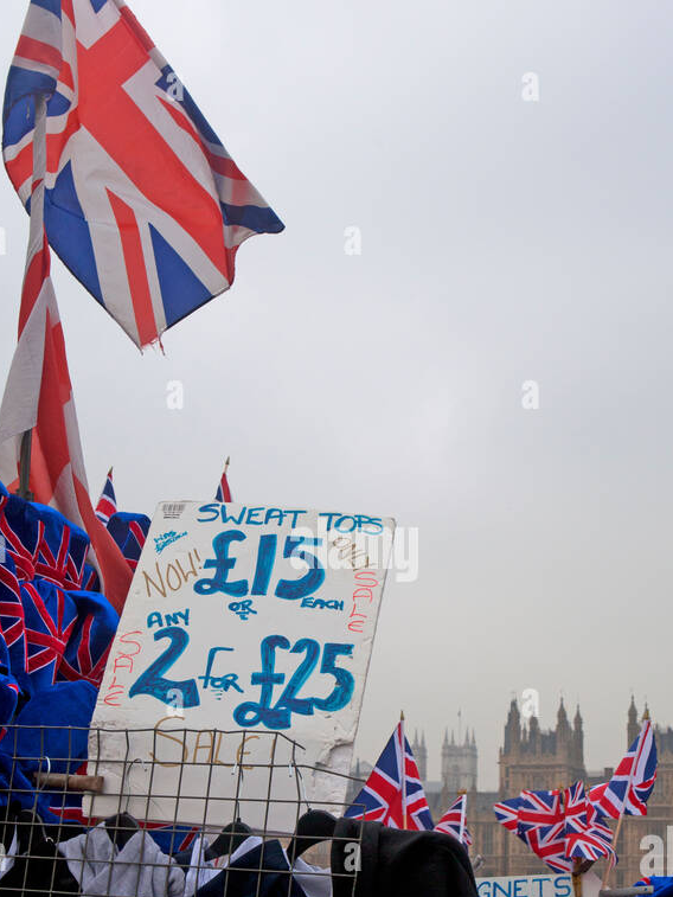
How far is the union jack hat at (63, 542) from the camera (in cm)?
400.4
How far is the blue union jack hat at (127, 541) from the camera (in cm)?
546.1
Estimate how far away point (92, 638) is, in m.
3.90
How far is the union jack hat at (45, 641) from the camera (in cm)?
350.0
